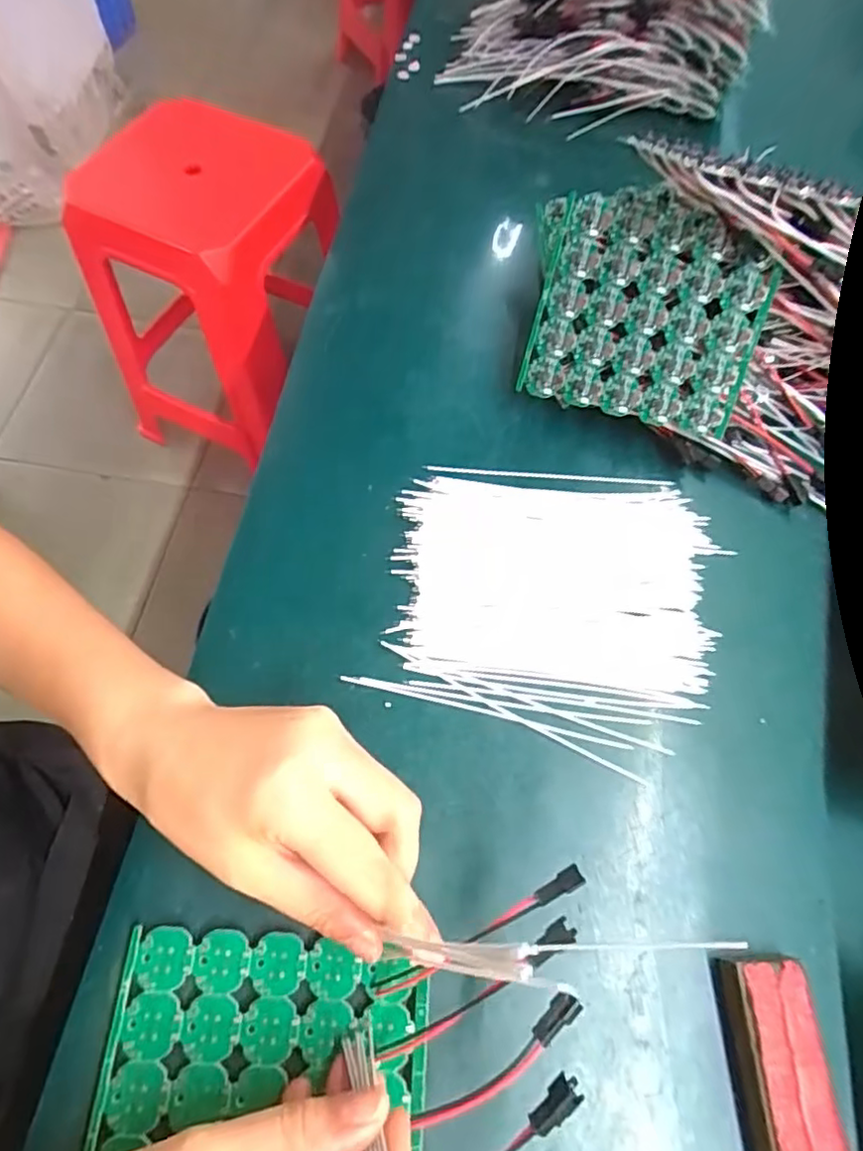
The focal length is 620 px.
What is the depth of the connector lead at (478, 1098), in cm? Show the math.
Endpoints: (423, 1129), (578, 999)
Real span: about 6.8 cm
Span in pixels = sqrt((578 - 423)^2 + (1129 - 999)^2) = 202 px
Distance from the camera = focal length * real span / span in pixels = 620 * 6.8 / 202 = 20.9 cm
